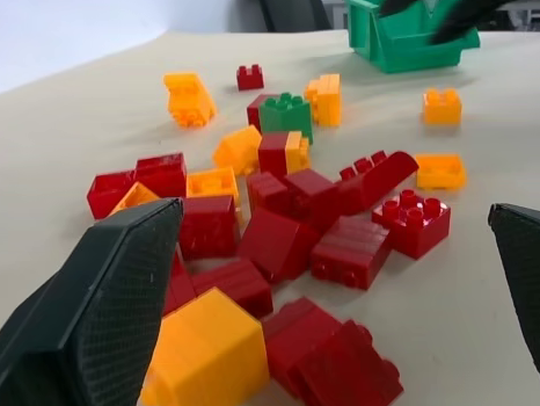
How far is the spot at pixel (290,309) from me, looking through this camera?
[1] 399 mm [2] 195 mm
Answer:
2
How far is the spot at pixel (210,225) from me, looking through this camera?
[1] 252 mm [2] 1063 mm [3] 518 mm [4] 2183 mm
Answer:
1
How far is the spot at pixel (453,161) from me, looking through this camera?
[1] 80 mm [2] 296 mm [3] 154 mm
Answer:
2
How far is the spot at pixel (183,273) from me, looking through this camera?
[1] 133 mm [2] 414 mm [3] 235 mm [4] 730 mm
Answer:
3
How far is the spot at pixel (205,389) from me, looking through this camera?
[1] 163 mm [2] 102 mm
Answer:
1
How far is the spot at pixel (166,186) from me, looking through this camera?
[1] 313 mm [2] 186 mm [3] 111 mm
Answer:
1
